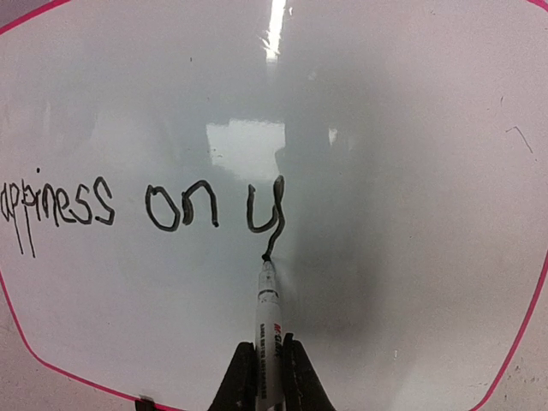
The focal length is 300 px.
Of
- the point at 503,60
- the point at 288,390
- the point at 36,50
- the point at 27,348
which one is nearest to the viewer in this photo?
the point at 288,390

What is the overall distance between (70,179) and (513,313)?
0.303 metres

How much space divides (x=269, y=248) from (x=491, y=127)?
138 mm

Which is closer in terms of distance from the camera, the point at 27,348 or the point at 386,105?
the point at 386,105

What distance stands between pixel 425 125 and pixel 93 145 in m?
0.178

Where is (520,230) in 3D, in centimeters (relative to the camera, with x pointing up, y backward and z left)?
(-1.4, -13.4, -15.3)

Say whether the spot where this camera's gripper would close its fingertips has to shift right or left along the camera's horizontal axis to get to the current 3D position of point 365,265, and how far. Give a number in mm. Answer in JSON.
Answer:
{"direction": "right", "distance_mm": 48}

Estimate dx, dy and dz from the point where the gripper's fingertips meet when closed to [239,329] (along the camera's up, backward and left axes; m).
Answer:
(-0.021, -0.070, 0.020)

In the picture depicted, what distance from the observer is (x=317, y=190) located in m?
0.140

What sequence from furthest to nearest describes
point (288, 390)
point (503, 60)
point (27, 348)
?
point (27, 348), point (503, 60), point (288, 390)

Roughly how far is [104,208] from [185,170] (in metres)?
0.059

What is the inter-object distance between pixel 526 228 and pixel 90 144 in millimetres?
266

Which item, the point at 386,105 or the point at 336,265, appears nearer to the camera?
the point at 386,105

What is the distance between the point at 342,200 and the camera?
0.141 m

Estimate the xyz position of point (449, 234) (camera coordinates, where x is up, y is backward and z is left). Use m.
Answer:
(-0.014, -0.140, -0.098)

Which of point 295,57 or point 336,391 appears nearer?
point 295,57

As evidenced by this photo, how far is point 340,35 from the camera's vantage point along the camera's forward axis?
0.118 m

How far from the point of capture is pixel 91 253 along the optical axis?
0.539ft

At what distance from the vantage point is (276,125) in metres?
0.133

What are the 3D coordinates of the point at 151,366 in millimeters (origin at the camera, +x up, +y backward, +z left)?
(-113, -179, 84)

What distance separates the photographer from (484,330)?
0.149m

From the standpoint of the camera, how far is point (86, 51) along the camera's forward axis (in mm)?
131

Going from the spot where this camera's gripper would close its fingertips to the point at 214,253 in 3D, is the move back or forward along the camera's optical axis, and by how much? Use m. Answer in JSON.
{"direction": "forward", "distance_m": 0.060}

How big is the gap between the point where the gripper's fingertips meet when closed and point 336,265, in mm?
67

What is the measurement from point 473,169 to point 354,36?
0.092 meters

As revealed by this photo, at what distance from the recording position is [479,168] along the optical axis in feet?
0.427

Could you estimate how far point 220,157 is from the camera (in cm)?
13.9
